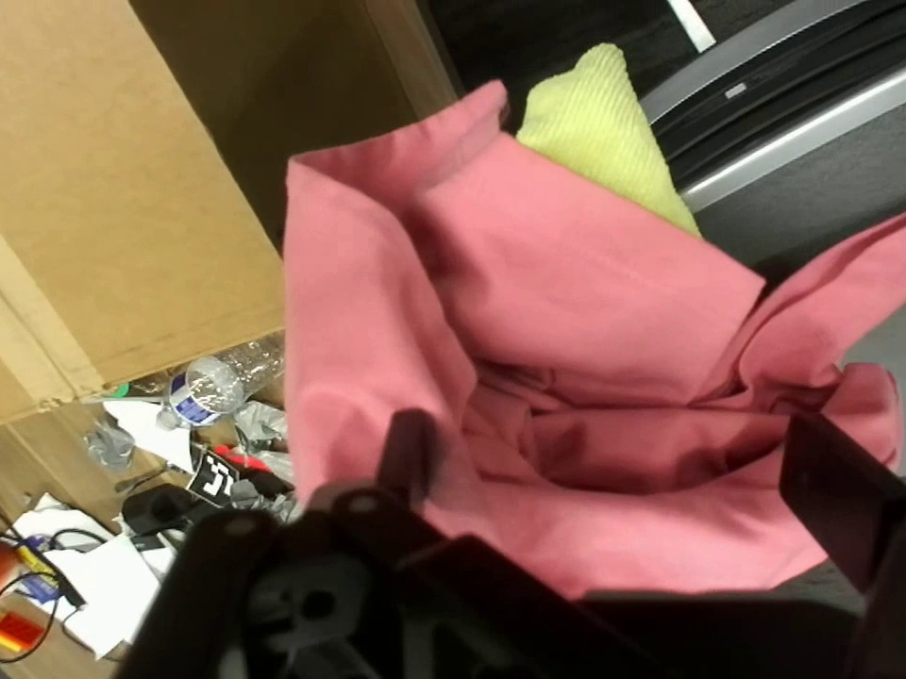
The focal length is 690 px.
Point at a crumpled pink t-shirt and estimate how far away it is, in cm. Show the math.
Location: (596, 302)
Endpoints: (283, 268), (902, 445)
Span in the image = √((902 - 283)² + (445 - 268)²) = 644 px
Actual span ≈ 17.7 cm
Depth = focal length · actual span / span in the image = 690 · 17.7 / 644 = 19.0 cm
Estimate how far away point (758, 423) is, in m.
0.207
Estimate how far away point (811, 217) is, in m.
0.203
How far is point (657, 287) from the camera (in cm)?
18.9
